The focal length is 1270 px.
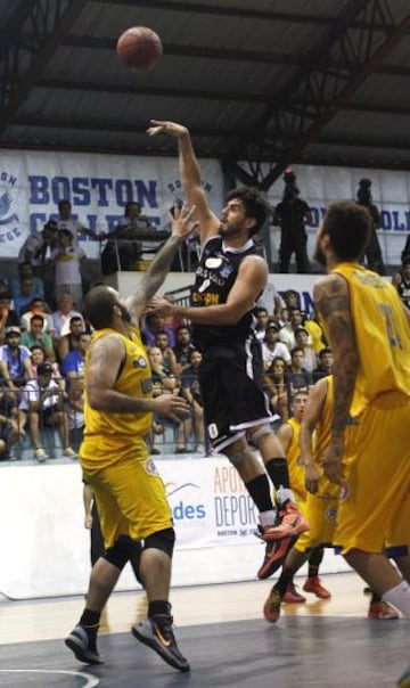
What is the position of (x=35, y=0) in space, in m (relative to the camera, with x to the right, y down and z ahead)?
(-2.64, -5.36, 19.88)

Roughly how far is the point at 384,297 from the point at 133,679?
2.38m

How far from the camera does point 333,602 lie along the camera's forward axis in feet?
37.1

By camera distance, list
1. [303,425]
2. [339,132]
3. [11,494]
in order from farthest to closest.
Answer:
1. [339,132]
2. [11,494]
3. [303,425]

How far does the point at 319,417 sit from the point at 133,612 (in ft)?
10.4

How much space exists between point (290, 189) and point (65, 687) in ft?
59.8

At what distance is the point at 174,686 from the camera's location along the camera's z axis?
6.09 metres

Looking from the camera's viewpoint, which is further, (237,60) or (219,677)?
(237,60)

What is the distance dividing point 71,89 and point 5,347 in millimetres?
8495

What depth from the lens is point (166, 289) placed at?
21188mm

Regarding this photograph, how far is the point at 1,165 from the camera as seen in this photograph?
2316cm

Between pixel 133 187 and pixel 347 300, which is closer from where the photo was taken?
pixel 347 300

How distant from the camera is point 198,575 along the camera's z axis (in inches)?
613

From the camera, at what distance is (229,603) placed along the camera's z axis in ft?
38.5

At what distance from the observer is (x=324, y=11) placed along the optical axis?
895 inches

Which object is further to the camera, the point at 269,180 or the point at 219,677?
the point at 269,180

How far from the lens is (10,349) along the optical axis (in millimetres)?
16156

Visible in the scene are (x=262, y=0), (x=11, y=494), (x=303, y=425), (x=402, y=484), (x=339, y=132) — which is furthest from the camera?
(x=339, y=132)

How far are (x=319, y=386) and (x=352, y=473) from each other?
3.92 m

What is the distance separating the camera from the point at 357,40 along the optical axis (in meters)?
23.5

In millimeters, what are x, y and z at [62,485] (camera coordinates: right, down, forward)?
(-1667, 1653, 14844)

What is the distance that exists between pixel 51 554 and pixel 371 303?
32.2 ft

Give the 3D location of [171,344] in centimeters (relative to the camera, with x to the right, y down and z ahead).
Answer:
(-49, 1, 1862)
